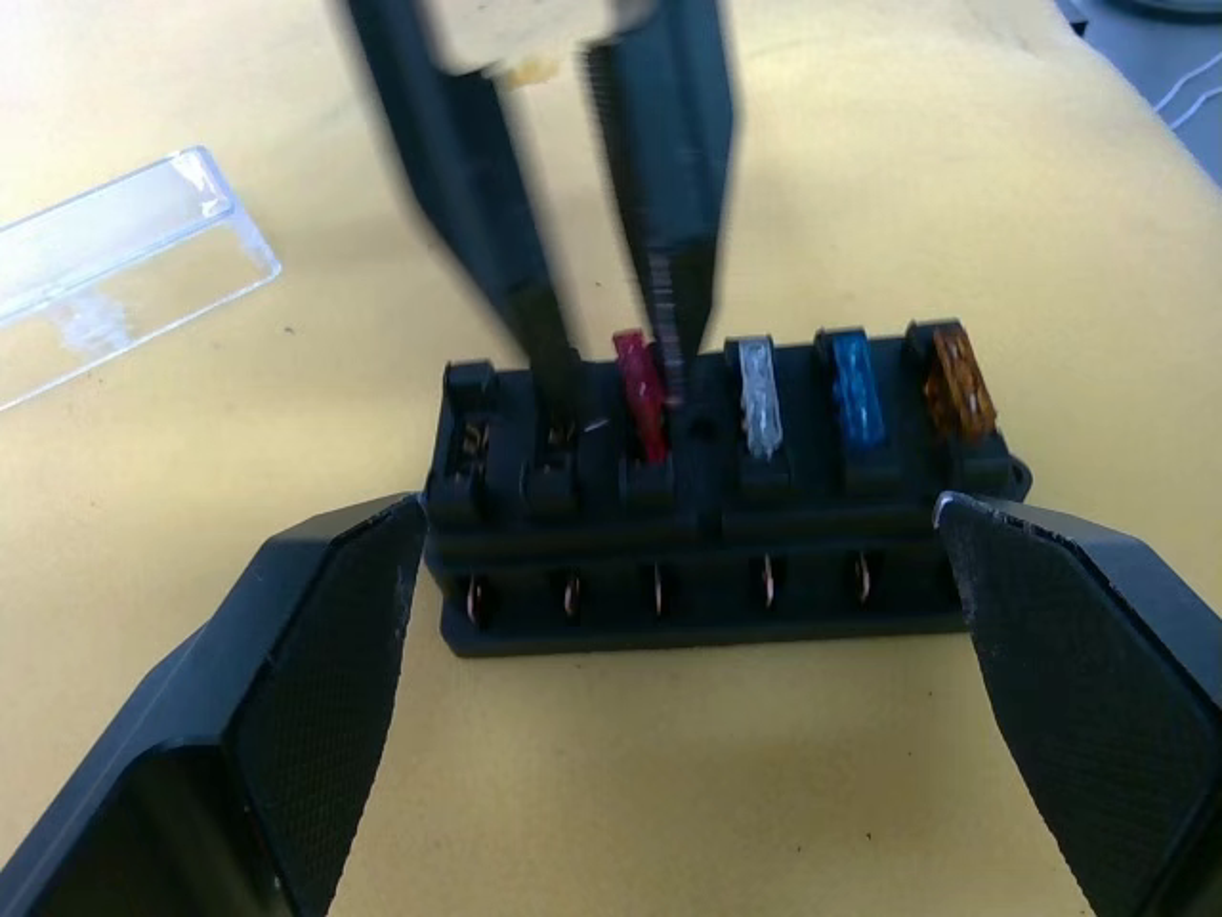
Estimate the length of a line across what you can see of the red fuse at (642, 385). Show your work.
True size ≈ 2.0 cm
Opposite edges: (626, 330), (664, 459)
Size in the image = √((664 − 626)² + (459 − 330)²) = 134 px
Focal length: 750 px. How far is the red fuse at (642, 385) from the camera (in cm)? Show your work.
Distance = focal length × true size ÷ size in the image = 750 × 2.0 ÷ 134 = 11.2 cm
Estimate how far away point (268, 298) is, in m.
0.181
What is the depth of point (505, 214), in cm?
9.0
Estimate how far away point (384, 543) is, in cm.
8.2
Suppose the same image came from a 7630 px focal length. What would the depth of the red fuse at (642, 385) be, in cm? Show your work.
Distance = focal length × true size ÷ size in the image = 7630 × 2.0 ÷ 134 = 113.9 cm
